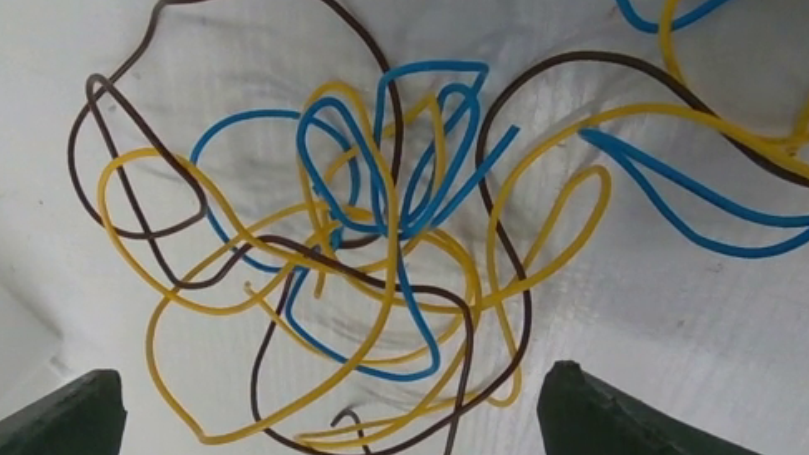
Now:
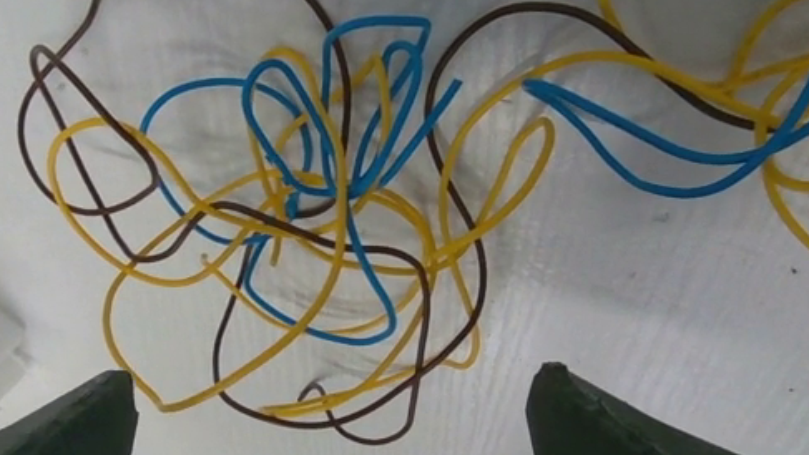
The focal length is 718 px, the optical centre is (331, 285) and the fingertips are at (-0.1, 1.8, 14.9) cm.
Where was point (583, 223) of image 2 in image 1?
[632, 267]
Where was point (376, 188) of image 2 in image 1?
[427, 229]
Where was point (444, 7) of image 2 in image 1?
[503, 50]
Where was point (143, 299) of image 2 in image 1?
[185, 325]
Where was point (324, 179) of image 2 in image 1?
[372, 215]
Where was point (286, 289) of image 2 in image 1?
[325, 317]
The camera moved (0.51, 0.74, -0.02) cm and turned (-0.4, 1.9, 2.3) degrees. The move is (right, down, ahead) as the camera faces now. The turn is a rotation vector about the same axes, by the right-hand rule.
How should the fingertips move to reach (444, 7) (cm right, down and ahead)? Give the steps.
In image 1: (503, 50)
Lens distortion: small
Without the rotation = (503, 50) rotated by (0.4, -1.9, -2.3) degrees = (469, 40)
Shift in y = 40 - 7 = 33 px
Pixels from centre = 40 - 285 = -245 px
Depth = (focal length * move down - pixels from centre * move ahead) / shift = (718 * 0.74 - (-245) * (-0.02)) / 33 = (531.32 - 4.9) / 33 = 526.42 / 33 = 16.0 cm
Right of the camera = (x - centre x) * depth / focal length = (444 - 331) * 16.0 / 718 = 2.5 cm
Down from the camera = (y - centre y) * depth / focal length = (7 - 285) * 16.0 / 718 = -6.2 cm
From the fingertips = (right, down, depth) - fingertips = (2.5, -6.2, 16.0) - (-0.1, 1.8, 14.9) = (2.6, -8.0, 1.1) cm
Would the fingertips close on that exact spot? no
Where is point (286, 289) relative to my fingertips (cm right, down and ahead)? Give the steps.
In image 1: (325, 317)
Lens distortion: small
Without the rotation = (325, 317) rotated by (0.4, -1.9, -2.3) degrees = (302, 313)
Shift in y = 313 - 289 = 24 px
Pixels from centre = 313 - 285 = 28 px
Depth = (focal length * move down - pixels from centre * move ahead) / shift = (718 * 0.74 - 28 * (-0.02)) / 24 = (531.32 - (-0.56)) / 24 = 531.88 / 24 = 22.2 cm
Right of the camera = (x - centre x) * depth / focal length = (286 - 331) * 22.2 / 718 = -1.4 cm
Down from the camera = (y - centre y) * depth / focal length = (289 - 285) * 22.2 / 718 = 0.1 cm
From the fingertips = (right, down, depth) - fingertips = (-1.4, 0.1, 22.2) - (-0.1, 1.8, 14.9) = (-1.3, -1.7, 7.3) cm
Would the fingertips close on that exact spot? no
